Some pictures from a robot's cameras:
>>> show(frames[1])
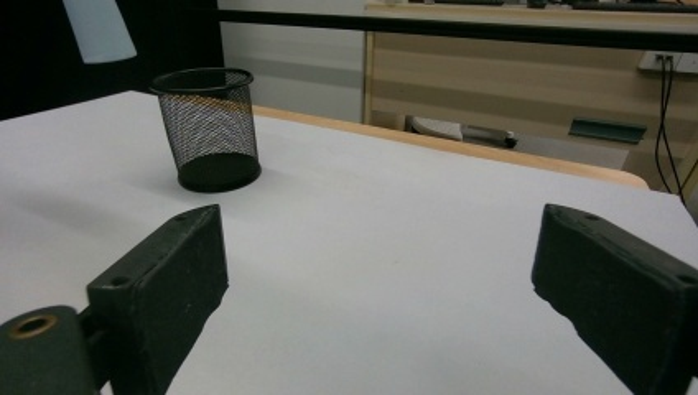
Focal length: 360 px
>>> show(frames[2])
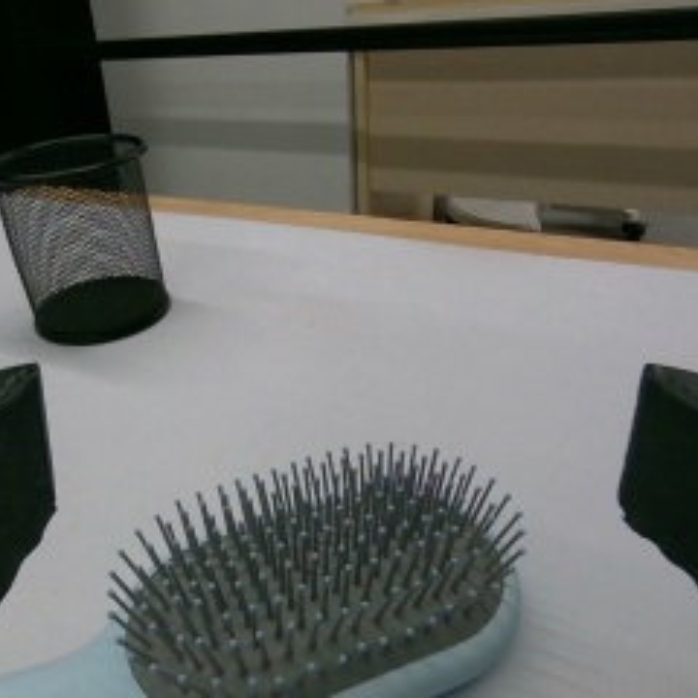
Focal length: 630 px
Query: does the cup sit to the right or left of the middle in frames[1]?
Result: left
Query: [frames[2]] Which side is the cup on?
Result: left
